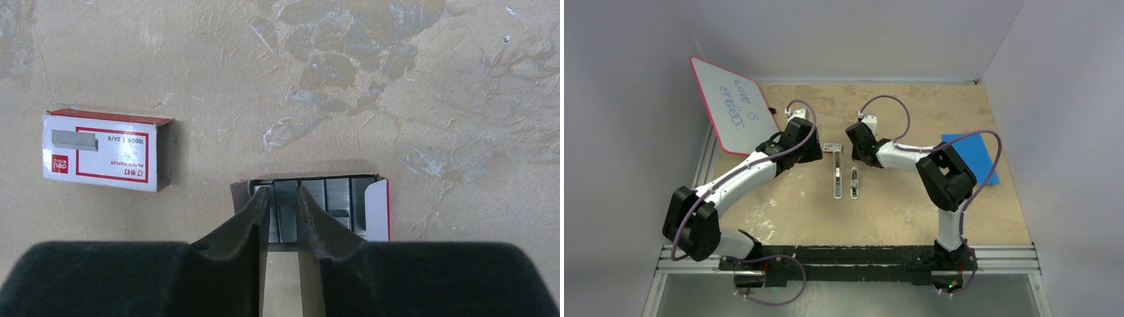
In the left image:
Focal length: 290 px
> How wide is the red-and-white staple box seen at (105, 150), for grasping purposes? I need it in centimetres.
4.0
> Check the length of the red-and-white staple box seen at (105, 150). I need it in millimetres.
71
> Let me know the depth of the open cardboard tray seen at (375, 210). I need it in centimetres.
14.3
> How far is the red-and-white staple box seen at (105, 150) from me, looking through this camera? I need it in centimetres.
15.3
